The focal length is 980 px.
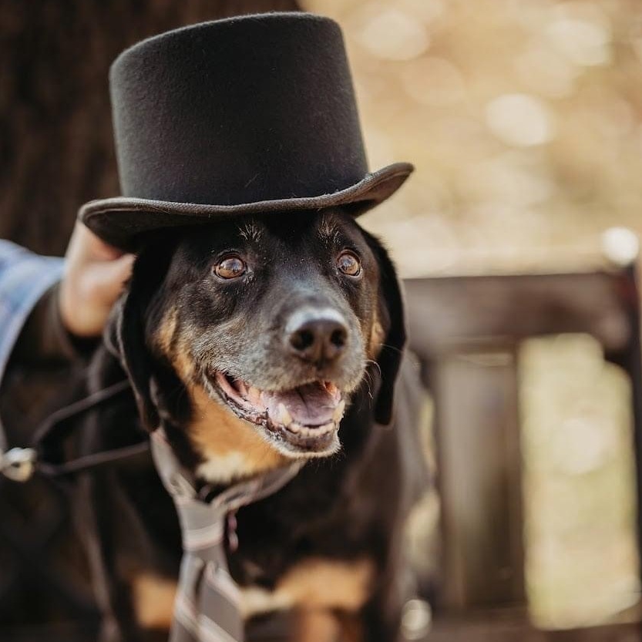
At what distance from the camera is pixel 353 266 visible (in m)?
2.23

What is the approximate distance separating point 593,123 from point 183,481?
7.86m

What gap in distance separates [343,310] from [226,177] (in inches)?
14.4

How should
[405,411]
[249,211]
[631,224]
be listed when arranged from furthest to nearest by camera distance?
[631,224] → [405,411] → [249,211]

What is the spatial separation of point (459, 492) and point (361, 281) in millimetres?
1517

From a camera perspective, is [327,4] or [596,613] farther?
[327,4]

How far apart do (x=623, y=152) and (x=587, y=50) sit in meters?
1.01

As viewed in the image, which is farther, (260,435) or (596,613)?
(596,613)

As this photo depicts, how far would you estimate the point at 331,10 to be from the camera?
30.5 feet

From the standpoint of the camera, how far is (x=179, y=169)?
6.69 ft

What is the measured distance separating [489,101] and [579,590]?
201 inches

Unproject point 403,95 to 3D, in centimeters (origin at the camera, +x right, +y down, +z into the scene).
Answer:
(81, -221, 962)

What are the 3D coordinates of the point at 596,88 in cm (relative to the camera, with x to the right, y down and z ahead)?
(256, -217, 917)

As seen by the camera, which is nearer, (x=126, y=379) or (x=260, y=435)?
(x=260, y=435)

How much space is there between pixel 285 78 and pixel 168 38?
257mm

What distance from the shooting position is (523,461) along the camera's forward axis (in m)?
3.59

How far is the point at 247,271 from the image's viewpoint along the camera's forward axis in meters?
2.13

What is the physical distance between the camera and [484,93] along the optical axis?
9.46 meters

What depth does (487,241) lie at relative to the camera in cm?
976

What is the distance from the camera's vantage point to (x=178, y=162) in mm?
2038

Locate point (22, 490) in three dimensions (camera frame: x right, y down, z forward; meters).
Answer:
(-1.16, 0.66, 3.81)

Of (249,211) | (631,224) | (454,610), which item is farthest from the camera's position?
(631,224)

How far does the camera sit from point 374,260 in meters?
2.35
